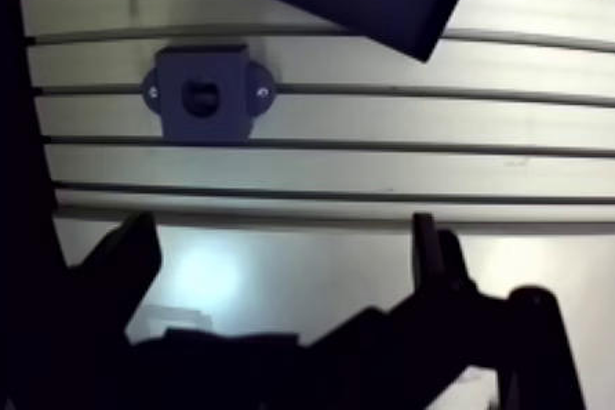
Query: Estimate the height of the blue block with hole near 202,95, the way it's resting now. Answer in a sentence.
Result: In this pose, the height of the blue block with hole near 202,95 is 1.0 inches.
